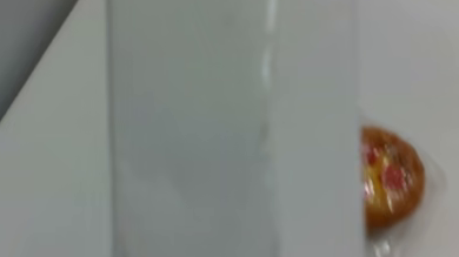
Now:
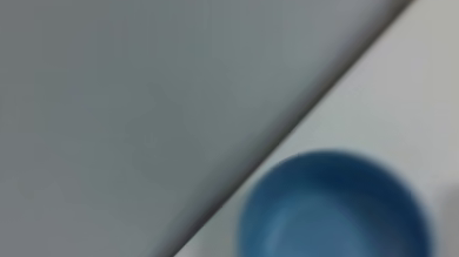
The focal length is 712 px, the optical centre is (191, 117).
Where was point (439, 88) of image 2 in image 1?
out of view
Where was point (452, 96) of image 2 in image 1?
out of view
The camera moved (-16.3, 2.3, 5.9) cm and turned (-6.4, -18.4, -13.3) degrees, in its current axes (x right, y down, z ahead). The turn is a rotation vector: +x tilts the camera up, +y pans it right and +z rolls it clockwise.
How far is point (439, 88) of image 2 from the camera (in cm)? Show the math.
Same point in image 1: out of view, so can't triangulate
Depth ≈ 47.1 cm
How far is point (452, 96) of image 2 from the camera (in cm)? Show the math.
Same point in image 1: out of view, so can't triangulate
Depth ≈ 46.7 cm
